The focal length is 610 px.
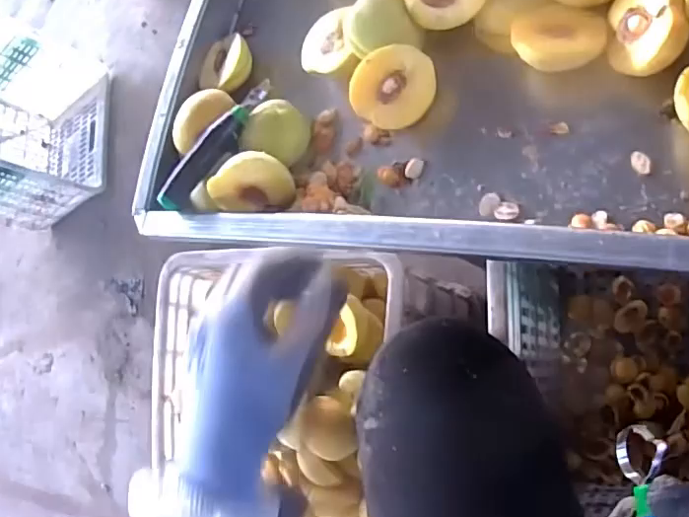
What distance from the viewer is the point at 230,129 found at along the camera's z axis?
1.670ft

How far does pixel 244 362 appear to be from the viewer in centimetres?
32.4

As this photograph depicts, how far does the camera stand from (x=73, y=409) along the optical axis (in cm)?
127.9

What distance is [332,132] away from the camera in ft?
1.699

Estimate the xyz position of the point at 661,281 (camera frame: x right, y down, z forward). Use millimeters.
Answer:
(403, 27, 700)

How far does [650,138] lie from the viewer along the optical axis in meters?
0.384

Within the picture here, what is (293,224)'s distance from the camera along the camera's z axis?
460mm

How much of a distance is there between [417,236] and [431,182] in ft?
0.253

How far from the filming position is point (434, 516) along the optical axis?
1.334ft

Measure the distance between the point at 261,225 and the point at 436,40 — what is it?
0.708ft

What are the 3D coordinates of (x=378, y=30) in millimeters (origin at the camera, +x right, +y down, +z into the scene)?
(19, -184, 472)

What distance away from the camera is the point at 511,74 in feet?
1.502

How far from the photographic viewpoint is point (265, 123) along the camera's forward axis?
0.505 meters

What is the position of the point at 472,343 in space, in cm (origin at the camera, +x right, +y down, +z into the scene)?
(10.1, 6.8, 47.1)
